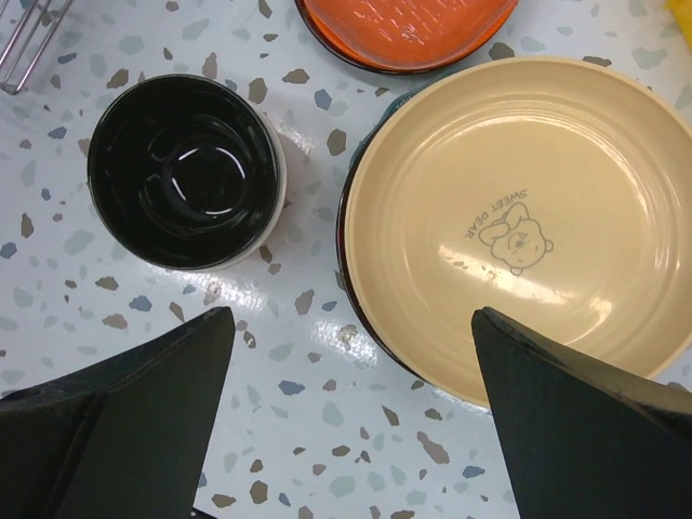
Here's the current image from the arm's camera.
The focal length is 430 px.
### Measure the sideways offset of the black bowl at pixel column 186, row 167 from the jaws. Give it in inches.
Left by 4.4 inches.

### Is the gap between the fingertips and the tan plate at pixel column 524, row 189 smaller than 10 inches? (yes/no)
Yes.

### Along the approach direction, how far must the gripper still advance to reach the black bowl at pixel column 186, row 167, in inches?
Approx. 6.0 inches.

